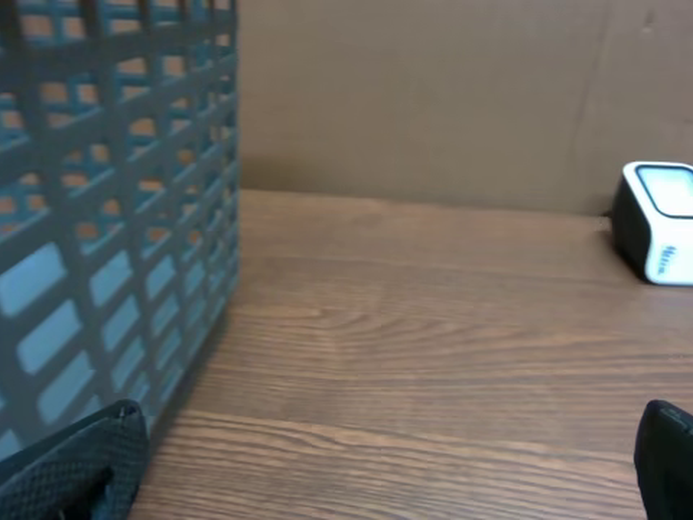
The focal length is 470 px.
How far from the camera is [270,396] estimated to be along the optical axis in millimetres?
326

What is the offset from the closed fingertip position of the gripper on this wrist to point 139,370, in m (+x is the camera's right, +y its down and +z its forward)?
(-0.104, 0.018, 0.134)

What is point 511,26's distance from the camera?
501 millimetres

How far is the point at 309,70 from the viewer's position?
1.857 feet

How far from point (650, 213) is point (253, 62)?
0.472 metres

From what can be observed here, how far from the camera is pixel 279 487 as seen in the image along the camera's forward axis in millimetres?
267

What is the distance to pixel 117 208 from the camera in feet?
0.638

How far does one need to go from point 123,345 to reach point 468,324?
271 mm

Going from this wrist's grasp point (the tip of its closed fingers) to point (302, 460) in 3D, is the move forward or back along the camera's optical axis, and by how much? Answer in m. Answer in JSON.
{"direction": "forward", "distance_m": 0.186}

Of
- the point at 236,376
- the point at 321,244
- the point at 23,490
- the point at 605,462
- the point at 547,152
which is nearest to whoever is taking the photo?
the point at 23,490

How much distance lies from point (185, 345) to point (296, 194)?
378 mm

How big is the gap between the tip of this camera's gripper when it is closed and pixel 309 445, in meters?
0.213

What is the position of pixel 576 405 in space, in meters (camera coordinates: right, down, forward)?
(0.160, 0.101, 0.312)

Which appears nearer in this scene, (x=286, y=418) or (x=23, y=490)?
(x=23, y=490)

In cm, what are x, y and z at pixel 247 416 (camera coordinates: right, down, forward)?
(-6.4, 10.2, 31.0)

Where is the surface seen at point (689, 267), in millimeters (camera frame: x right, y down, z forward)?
(335, 8, 430)

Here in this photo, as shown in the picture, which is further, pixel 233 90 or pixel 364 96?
pixel 364 96

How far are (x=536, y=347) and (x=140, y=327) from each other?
0.942 ft

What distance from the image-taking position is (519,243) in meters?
0.516

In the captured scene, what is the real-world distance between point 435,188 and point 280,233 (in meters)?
0.215

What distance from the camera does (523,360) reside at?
1.155 ft

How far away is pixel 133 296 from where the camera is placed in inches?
8.41

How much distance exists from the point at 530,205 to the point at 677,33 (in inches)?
9.51

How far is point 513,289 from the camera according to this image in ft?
1.436

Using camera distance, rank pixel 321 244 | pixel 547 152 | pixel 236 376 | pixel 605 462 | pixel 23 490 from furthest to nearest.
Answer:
pixel 547 152
pixel 321 244
pixel 236 376
pixel 605 462
pixel 23 490

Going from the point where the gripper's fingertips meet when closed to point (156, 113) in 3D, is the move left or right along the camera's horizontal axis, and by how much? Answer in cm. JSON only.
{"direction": "left", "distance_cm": 8.8}

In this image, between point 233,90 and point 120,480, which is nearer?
point 120,480
